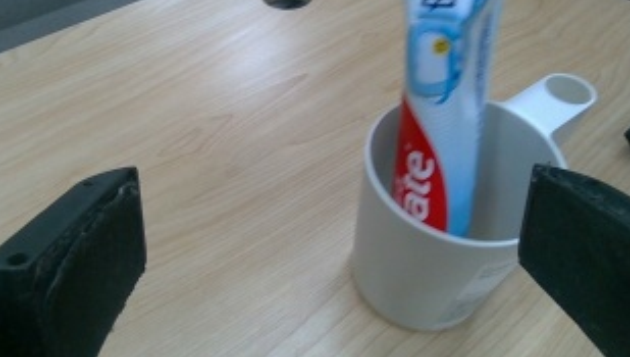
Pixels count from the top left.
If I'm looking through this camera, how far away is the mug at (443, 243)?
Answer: The z-distance from the camera to the mug at (443, 243) is 17 cm.
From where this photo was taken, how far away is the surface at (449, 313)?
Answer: From where the picture was taken, the surface at (449, 313) is about 22 cm away.
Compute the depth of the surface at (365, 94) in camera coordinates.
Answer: The surface at (365, 94) is at a depth of 34 cm.
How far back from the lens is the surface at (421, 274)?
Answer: From where the picture was taken, the surface at (421, 274) is about 19 cm away.
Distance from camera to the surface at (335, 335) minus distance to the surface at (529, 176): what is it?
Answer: The additional distance from the camera to the surface at (335, 335), beyond the surface at (529, 176), is 3 cm.
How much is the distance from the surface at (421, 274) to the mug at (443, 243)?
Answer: The straight-line distance between the surface at (421, 274) and the mug at (443, 243) is 3 cm.
